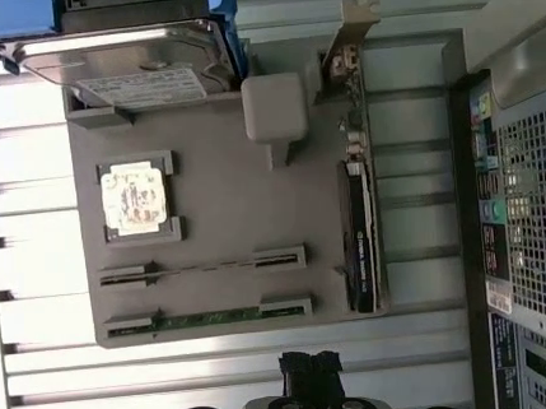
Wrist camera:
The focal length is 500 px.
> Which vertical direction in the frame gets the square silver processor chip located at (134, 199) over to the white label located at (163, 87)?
up
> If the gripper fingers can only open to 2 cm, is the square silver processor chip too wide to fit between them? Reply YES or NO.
YES
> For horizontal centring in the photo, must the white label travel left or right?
right
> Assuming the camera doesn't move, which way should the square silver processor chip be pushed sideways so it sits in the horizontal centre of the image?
right
